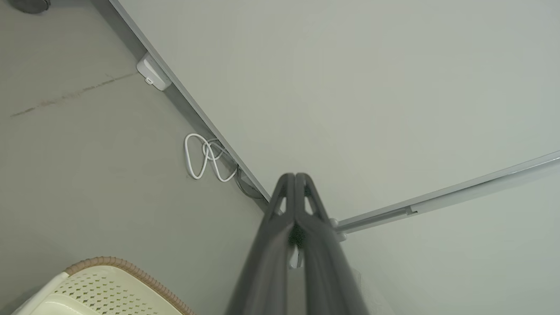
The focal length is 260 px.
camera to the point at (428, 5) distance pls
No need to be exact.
It's 54 centimeters away.
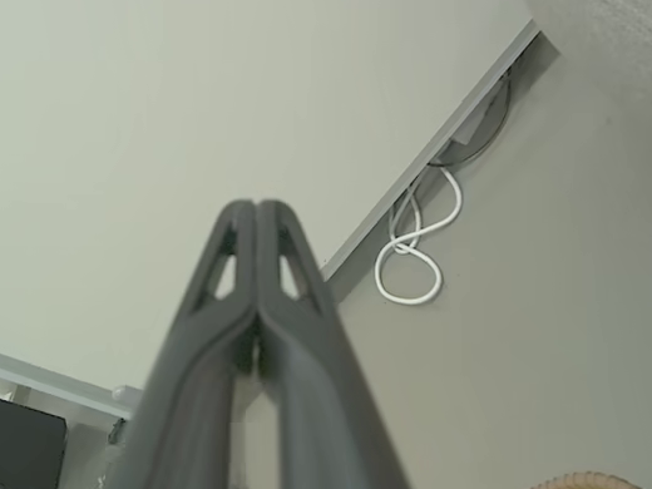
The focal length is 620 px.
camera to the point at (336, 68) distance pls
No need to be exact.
It's 75 centimeters away.
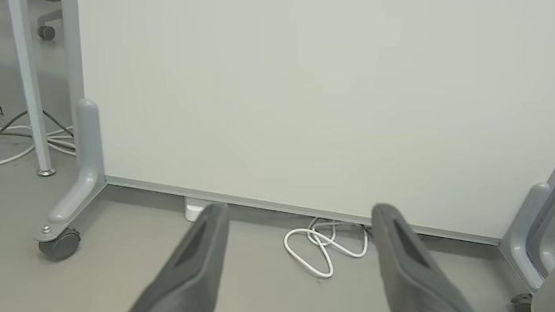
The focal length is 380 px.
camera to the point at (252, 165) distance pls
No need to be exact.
It's 81 centimeters away.
